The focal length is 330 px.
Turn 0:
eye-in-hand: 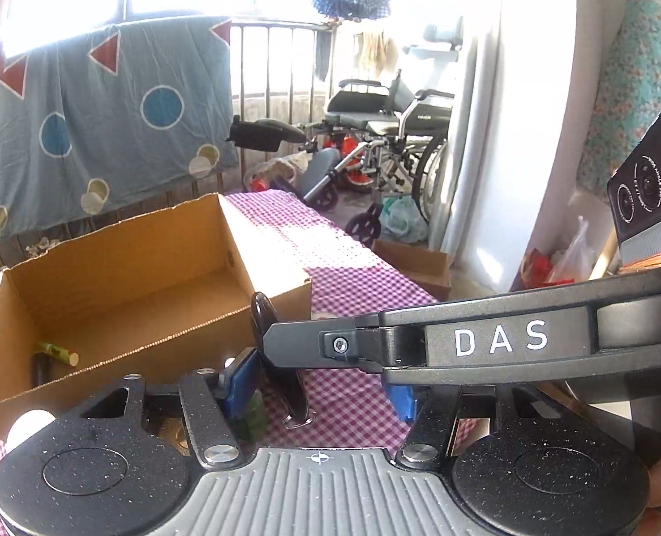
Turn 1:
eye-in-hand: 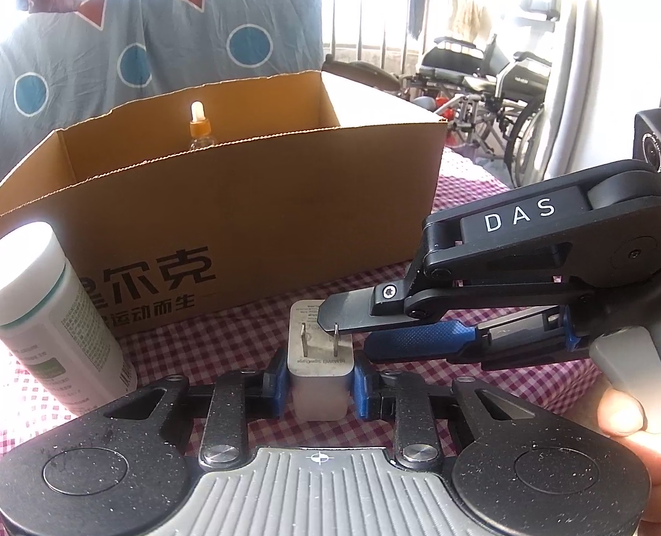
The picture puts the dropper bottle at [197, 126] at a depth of 272 millimetres.
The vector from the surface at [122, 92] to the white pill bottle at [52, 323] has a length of 1465 millimetres.
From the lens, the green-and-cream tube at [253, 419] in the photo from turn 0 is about 228 millimetres away.
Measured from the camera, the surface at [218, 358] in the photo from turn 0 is 233 millimetres away.
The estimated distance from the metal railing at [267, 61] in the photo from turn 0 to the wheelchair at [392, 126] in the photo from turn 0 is 798 millimetres.
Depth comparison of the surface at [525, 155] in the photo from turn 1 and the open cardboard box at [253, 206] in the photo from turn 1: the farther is the surface at [525, 155] in the photo from turn 1.
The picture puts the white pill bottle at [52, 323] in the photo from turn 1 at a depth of 96 millimetres.
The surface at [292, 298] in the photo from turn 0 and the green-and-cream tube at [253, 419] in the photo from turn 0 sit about 97 millimetres from each other.
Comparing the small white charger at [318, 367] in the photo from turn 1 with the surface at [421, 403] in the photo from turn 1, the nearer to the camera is the surface at [421, 403] in the photo from turn 1.
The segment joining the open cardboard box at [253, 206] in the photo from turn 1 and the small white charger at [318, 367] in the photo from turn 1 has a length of 88 millimetres.
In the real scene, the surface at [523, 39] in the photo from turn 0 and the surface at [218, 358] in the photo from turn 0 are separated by 1147 millimetres, point to point.
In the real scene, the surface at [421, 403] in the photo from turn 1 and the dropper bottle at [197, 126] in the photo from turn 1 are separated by 291 millimetres, point to point.
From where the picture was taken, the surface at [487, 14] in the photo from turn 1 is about 1321 millimetres away.
